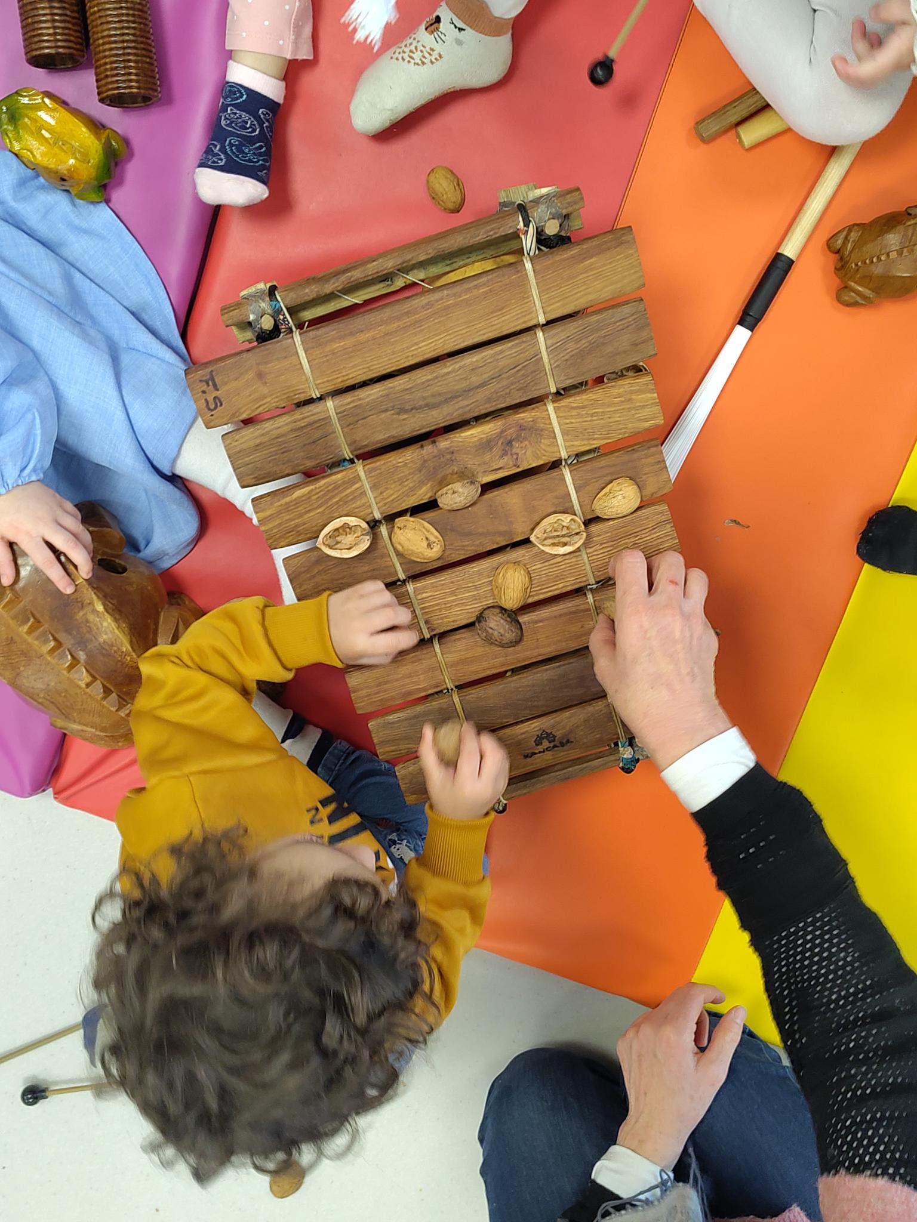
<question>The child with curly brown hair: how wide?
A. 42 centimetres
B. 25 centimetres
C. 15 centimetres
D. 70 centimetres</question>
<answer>B</answer>
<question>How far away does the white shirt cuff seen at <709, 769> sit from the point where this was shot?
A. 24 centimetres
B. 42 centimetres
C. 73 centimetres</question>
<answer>C</answer>
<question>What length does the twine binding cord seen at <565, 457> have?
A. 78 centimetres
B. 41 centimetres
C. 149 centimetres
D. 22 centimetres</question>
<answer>B</answer>
